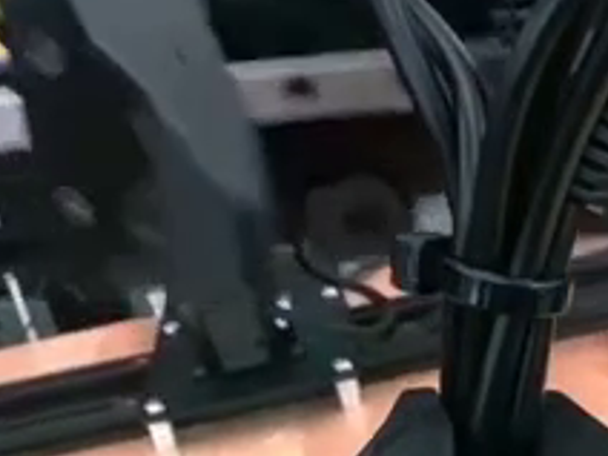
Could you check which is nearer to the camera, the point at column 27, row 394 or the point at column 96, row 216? point at column 96, row 216
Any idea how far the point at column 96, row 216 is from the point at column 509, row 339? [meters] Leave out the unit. 0.091
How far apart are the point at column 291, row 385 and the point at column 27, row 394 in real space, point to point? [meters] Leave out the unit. 0.180
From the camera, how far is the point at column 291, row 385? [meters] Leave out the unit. 0.532
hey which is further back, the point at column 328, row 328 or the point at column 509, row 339 point at column 328, row 328
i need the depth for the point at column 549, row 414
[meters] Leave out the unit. 0.093
